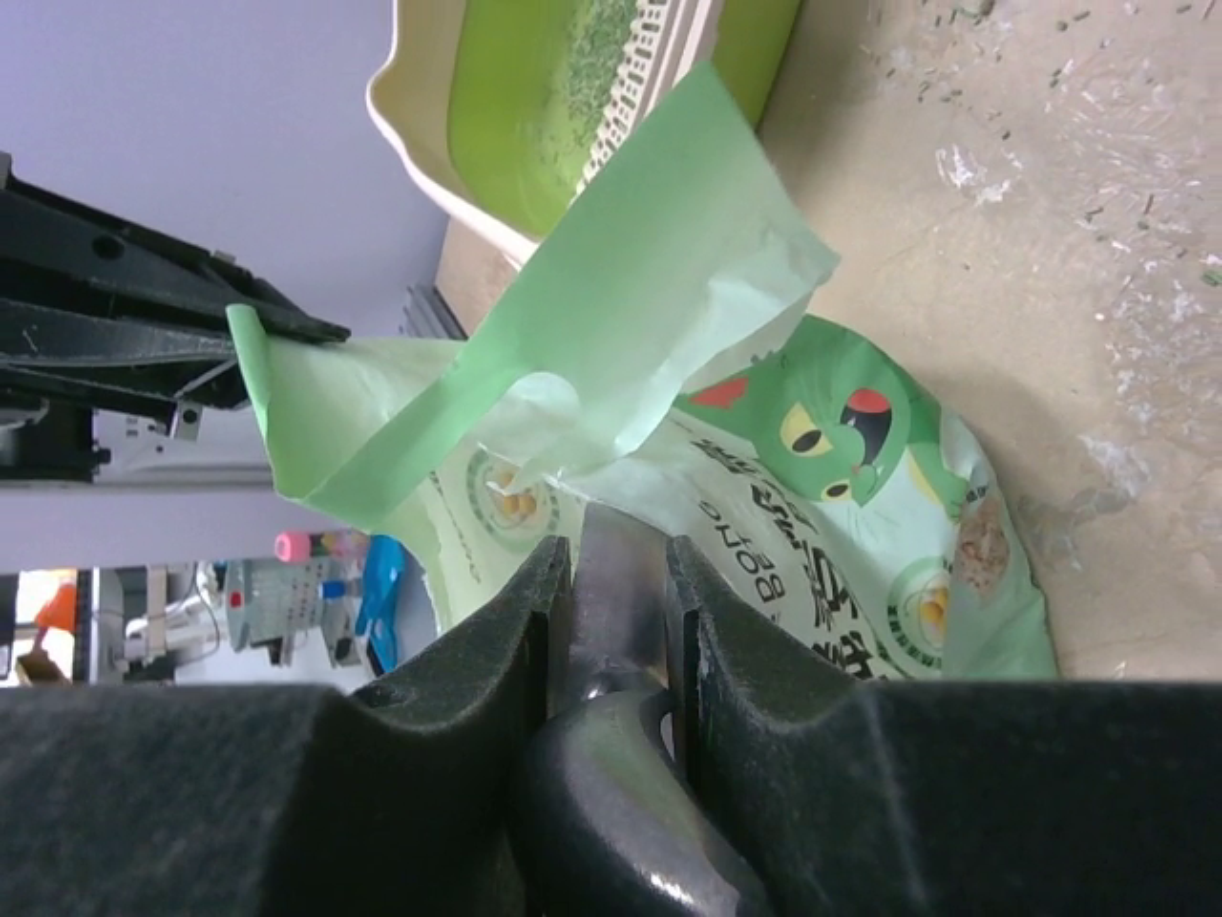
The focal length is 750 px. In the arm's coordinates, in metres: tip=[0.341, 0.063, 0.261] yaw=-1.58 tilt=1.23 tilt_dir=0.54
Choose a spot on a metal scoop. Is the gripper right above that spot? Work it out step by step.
Metal scoop: pixel (625, 595)
Spot straight below the gripper: (1156, 519)
Gap right in the picture: about 0.018 m (as if seen from straight overhead; perspective puts the point's pixel left of the landing spot)
Gap up in the picture: about -0.006 m
Picture right, in the arm's axes = (cos(yaw), sin(yaw)) = (cos(-1.58), sin(-1.58)) = (-0.009, -1.000)
Picture up, in the arm's axes = (-sin(yaw), cos(yaw)) = (1.000, -0.009)
Move = gap right * picture right + gap up * picture up = 0.018 * (-0.009, -1.000) + (-0.006) * (1.000, -0.009) = (-0.006, -0.018) m
Target = tip + move = (0.341, 0.063) + (-0.006, -0.018) = (0.335, 0.045) m
Length of the move = sqrt((-0.006)^2 + (-0.018)^2) = 0.019 m
Lined up (within 0.02 m)? 0.019 < 0.02, so yes
